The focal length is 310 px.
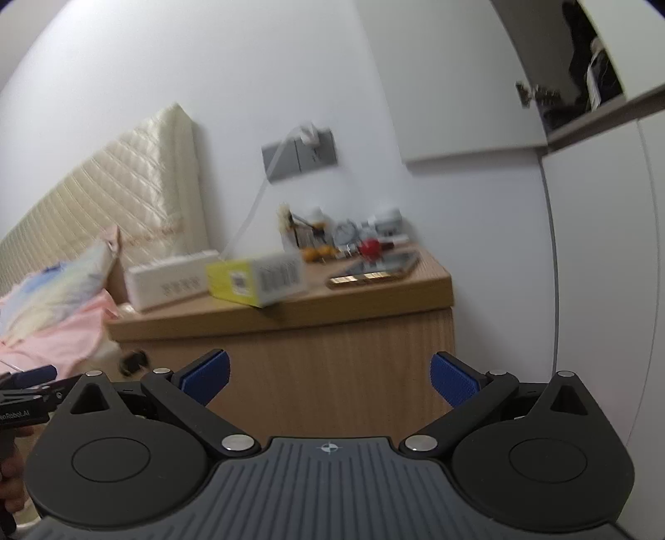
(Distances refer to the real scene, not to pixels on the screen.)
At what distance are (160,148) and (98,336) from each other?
479mm

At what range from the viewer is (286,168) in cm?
68.4

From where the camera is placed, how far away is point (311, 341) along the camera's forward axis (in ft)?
0.87

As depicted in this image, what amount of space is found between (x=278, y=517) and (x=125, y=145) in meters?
0.91

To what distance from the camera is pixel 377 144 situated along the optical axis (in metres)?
0.63

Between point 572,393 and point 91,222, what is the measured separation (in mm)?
991

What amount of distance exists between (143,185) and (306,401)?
66.4cm

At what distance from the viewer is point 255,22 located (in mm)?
619

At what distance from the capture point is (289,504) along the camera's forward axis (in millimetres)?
41

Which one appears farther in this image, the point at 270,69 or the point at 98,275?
the point at 270,69

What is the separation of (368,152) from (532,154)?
1.256 ft

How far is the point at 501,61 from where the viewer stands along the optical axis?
49.6cm

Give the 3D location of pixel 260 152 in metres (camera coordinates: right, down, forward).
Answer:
(-0.168, -0.303, 0.691)

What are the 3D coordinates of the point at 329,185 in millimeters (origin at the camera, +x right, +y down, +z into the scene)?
(-3, -209, 672)

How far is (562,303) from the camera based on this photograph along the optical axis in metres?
0.56

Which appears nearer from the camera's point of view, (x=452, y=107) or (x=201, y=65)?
(x=452, y=107)

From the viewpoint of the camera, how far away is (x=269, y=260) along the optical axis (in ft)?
0.82

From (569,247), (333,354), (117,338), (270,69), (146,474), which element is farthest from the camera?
(270,69)

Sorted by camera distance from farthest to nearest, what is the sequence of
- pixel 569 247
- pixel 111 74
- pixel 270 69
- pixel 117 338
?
1. pixel 111 74
2. pixel 270 69
3. pixel 569 247
4. pixel 117 338

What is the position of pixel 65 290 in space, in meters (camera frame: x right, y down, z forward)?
(-0.594, 0.026, 0.506)

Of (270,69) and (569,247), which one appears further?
(270,69)

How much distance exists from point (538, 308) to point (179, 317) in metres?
0.72

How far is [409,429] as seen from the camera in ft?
0.86
